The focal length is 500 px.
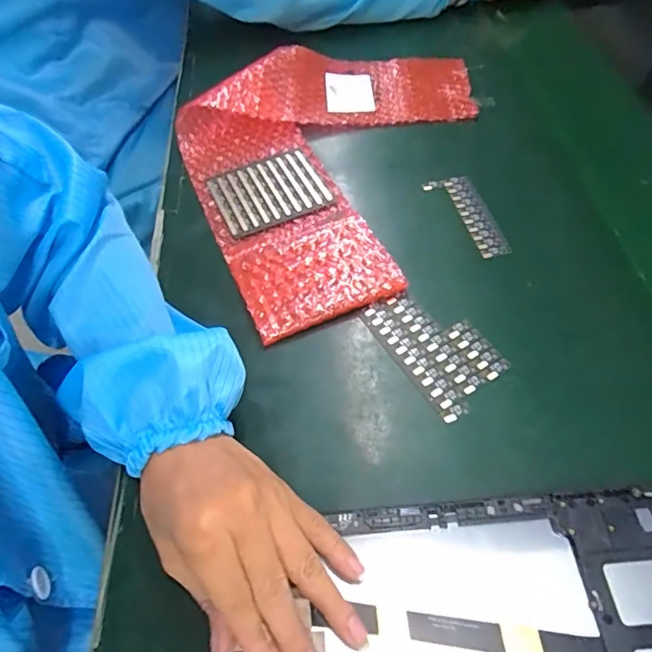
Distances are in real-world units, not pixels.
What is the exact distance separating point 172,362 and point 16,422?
0.087 metres

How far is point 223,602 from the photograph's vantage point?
9.15 inches

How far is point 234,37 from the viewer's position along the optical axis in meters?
0.669

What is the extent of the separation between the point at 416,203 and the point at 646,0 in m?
0.564

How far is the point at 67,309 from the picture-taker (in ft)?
1.030

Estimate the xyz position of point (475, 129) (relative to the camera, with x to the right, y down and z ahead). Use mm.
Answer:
(154, -202, 515)

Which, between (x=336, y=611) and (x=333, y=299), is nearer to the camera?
(x=336, y=611)

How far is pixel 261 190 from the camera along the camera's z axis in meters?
0.461

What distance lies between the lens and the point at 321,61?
1.842ft

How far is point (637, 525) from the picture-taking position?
27.0cm

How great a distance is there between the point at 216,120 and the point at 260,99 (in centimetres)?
5.1

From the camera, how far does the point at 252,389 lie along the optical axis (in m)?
0.350

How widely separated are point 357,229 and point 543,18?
19.08 inches

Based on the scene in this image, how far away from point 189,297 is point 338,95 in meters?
0.294

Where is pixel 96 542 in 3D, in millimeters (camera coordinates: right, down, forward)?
(-156, 147, 340)

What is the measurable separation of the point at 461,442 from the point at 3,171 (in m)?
0.322

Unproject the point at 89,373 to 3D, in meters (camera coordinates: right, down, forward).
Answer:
(-0.133, 0.027, 0.281)

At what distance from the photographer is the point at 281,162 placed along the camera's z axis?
1.581ft

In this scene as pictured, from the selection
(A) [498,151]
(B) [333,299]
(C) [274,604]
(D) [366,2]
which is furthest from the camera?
(D) [366,2]

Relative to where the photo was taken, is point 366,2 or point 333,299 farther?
point 366,2

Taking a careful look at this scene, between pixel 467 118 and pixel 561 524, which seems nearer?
pixel 561 524

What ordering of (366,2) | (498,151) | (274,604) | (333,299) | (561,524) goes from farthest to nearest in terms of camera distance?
1. (366,2)
2. (498,151)
3. (333,299)
4. (561,524)
5. (274,604)

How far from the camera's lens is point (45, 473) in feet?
0.957
